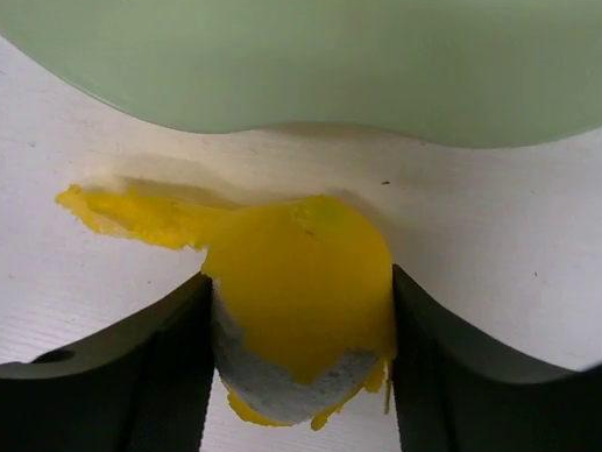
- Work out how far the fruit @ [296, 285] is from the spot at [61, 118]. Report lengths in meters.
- 0.101 m
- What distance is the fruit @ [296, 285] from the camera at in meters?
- 0.119 m
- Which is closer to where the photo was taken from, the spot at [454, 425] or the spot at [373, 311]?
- the spot at [454, 425]
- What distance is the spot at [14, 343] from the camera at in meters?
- 0.212 m
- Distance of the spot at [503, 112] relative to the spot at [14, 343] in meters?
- 0.226 m
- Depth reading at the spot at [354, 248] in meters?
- 0.125 m
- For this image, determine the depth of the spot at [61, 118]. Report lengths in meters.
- 0.155 m
